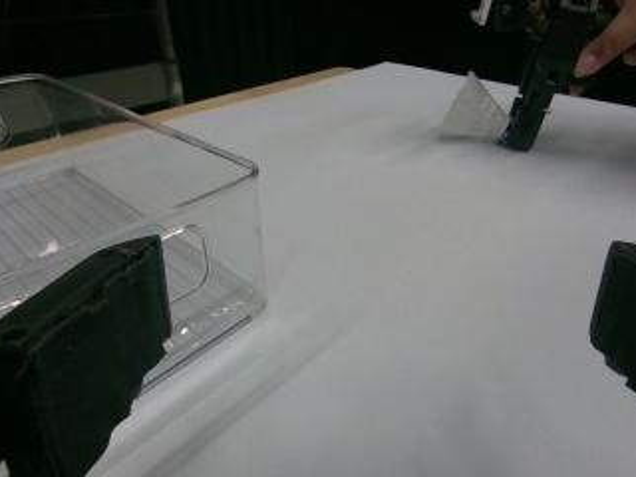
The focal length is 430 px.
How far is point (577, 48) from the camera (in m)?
0.338
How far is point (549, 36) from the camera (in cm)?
33.9
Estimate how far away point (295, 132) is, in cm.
44.4
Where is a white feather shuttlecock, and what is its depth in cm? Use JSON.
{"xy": [476, 118], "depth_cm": 41.6}
